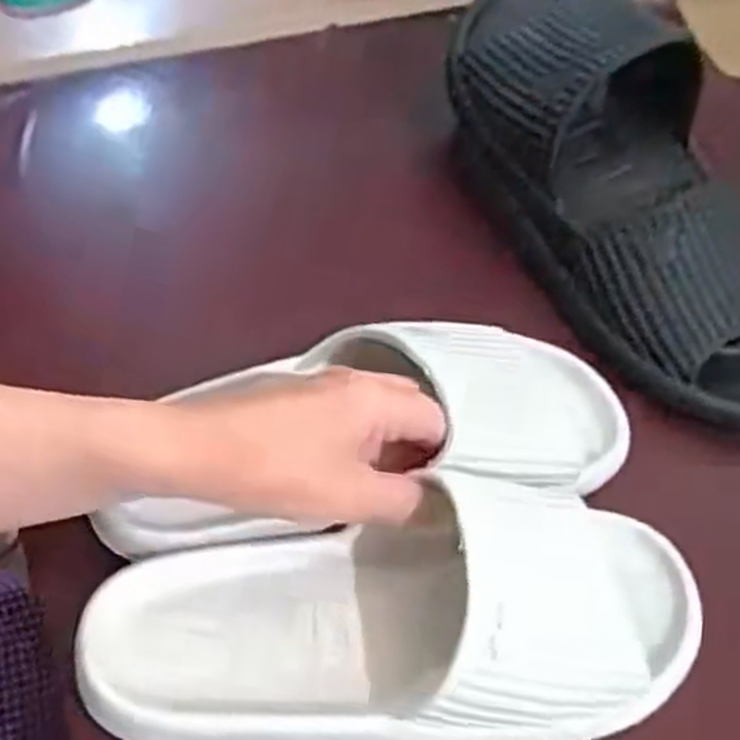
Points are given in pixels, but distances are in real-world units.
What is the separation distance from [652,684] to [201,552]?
7.85 inches

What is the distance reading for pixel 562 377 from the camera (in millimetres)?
486

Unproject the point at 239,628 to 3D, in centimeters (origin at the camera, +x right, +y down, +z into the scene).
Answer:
(-5.9, 11.4, 37.4)

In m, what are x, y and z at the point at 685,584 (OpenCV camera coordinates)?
(0.141, 0.102, 0.436)

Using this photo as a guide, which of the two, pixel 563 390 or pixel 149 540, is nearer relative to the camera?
pixel 149 540

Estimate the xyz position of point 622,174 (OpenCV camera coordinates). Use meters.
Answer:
(0.141, -0.110, 0.565)

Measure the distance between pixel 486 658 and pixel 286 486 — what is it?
0.334 ft

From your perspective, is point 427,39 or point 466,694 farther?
point 427,39

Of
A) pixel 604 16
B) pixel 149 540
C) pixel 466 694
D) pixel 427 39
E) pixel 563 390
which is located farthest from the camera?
pixel 427 39

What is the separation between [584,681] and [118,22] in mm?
544

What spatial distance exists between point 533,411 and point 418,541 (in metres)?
0.088

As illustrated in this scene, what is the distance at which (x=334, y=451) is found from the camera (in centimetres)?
35.5

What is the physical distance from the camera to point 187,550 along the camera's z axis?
39.0 centimetres

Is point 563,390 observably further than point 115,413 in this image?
Yes

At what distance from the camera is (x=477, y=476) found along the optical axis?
40.3cm

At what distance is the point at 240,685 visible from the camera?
0.357 meters

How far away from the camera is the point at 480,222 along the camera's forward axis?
62.6 centimetres

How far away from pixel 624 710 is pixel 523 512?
0.090 metres

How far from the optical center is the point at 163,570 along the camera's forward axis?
0.380 meters

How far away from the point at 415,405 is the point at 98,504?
146mm

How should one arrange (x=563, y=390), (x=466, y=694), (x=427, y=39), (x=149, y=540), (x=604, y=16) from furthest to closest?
1. (x=427, y=39)
2. (x=604, y=16)
3. (x=563, y=390)
4. (x=149, y=540)
5. (x=466, y=694)

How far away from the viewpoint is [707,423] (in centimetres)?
52.3

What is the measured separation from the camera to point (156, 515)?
1.316 ft
